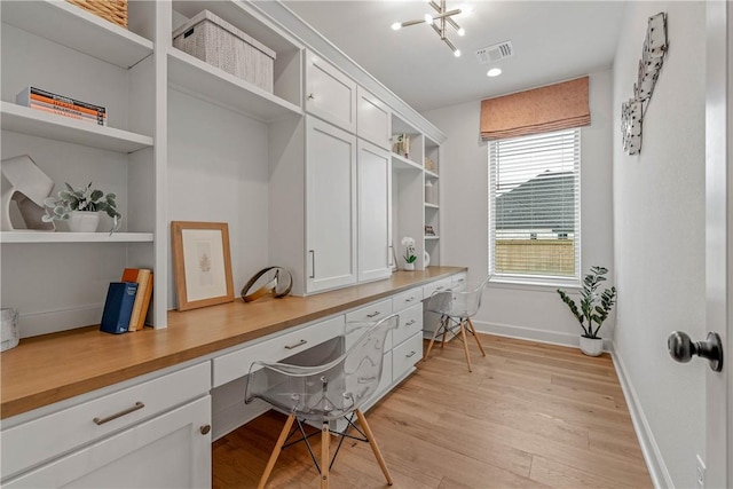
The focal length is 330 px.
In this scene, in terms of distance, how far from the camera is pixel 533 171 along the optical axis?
3.63m

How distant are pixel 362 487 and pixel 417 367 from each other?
1446mm

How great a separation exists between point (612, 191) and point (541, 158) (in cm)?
75

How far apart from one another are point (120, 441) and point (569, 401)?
257cm

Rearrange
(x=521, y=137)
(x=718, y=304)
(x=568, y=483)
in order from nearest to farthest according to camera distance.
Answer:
(x=718, y=304), (x=568, y=483), (x=521, y=137)

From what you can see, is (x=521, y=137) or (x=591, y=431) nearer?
(x=591, y=431)

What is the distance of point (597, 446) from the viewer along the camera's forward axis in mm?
1812

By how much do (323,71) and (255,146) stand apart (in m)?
0.66

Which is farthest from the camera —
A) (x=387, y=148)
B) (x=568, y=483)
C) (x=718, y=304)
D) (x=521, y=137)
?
(x=521, y=137)

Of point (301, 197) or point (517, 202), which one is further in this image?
point (517, 202)

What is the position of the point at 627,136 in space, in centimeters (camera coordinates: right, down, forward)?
(167, -69, 211)

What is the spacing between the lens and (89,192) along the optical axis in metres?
1.29

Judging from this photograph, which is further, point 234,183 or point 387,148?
point 387,148

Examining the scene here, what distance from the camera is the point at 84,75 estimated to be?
1365 millimetres

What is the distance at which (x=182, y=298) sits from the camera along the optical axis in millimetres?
1639

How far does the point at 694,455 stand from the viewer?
1089 millimetres

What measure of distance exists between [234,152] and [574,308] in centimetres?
330

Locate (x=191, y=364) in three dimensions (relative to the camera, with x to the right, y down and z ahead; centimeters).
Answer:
(-59, 41, 112)

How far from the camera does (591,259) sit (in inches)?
131

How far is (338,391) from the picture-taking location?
146 centimetres

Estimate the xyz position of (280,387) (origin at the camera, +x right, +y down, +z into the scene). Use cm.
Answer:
(-37, 62, 142)

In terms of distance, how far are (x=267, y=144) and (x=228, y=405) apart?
5.36 feet

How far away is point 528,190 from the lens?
366 centimetres
